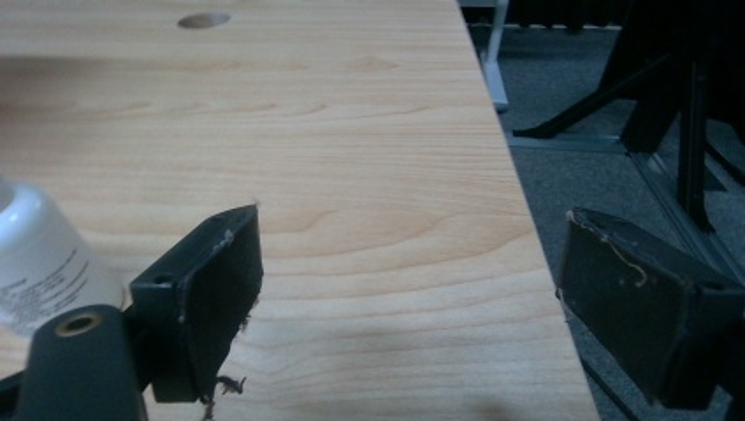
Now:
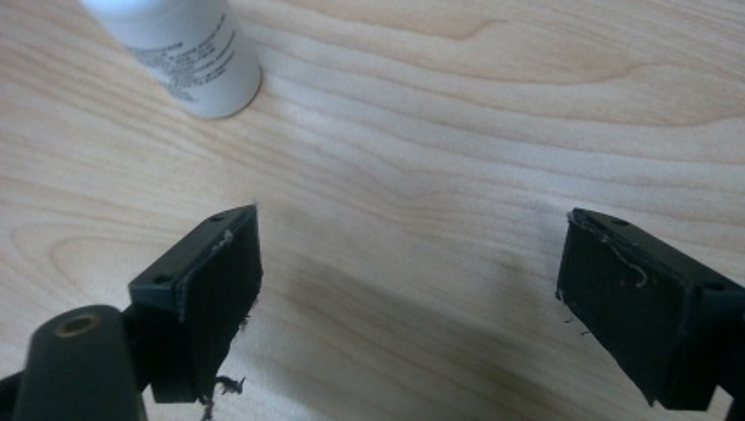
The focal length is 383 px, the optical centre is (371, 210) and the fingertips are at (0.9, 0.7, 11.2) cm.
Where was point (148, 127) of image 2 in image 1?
out of view
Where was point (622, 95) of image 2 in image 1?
[435, 241]
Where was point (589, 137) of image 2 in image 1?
[420, 278]
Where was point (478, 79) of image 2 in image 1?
[321, 256]
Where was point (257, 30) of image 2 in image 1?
[121, 260]
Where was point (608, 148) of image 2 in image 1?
[437, 282]
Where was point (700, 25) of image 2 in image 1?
[471, 186]
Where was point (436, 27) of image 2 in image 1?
[281, 226]
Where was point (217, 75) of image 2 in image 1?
[68, 303]
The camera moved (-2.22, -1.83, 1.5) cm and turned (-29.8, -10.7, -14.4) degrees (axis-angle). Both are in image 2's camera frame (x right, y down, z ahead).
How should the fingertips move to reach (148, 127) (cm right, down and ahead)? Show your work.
Same point in image 1: out of view, so can't triangulate
Depth by eye ≈ 13.0 cm
Right of the camera = (x − centre x) × depth / focal length = (148 − 371) × 13.0 / 383 = -7.6 cm
Down from the camera = (y − centre y) × depth / focal length = (127 − 210) × 13.0 / 383 = -2.8 cm
From the fingertips = (right, down, depth) − fingertips = (-7.6, -2.8, 13.0) − (0.9, 0.7, 11.2) = (-8.5, -3.5, 1.8) cm
Between the fingers? no
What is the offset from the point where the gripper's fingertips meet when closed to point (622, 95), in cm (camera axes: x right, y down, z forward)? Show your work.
Same point in image 1: (435, 241)
Lens distortion: small
Without the rotation = (435, 241) rotated by (29.8, 10.7, 14.4) degrees = (539, 56)
Disparity in x = 539 − 622 = -83 px
Pixels from centre = 539 − 371 = 168 px
Depth = (focal length × move right − pixels from centre × move ahead) / disparity = (383 × (-2.22) − 168 × 1.5) / (-83) = (-850.26 − 252) / (-83) = -1102.26 / (-83) = 13.3 cm
Right of the camera = (x − centre x) × depth / focal length = (622 − 371) × 13.3 / 383 = 8.7 cm
Down from the camera = (y − centre y) × depth / focal length = (95 − 210) × 13.3 / 383 = -4.0 cm
From the fingertips = (right, down, depth) − fingertips = (8.7, -4.0, 13.3) − (0.9, 0.7, 11.2) = (7.8, -4.7, 2.1) cm
Between the fingers? no
